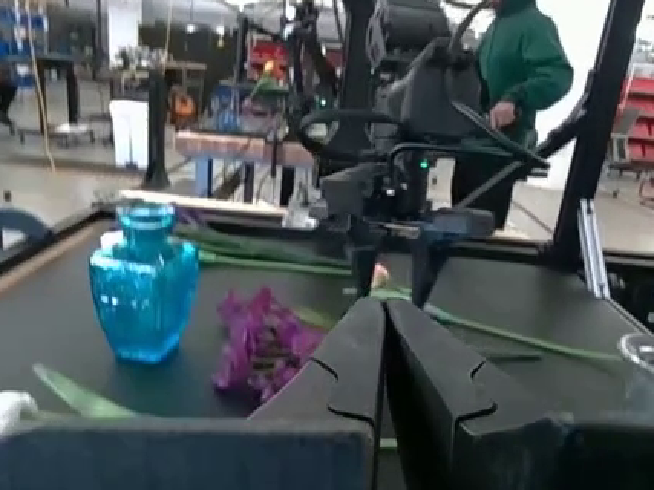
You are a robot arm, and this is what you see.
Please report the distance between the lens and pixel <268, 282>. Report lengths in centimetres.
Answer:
About 60.7 cm
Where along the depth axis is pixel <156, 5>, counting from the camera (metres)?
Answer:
About 4.352 m
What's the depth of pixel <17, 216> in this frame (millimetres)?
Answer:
About 643 mm
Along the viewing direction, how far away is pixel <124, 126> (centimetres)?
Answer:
About 456.7 cm
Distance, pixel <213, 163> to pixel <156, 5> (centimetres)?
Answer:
About 317.9 cm
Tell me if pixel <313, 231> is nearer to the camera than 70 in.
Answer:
Yep
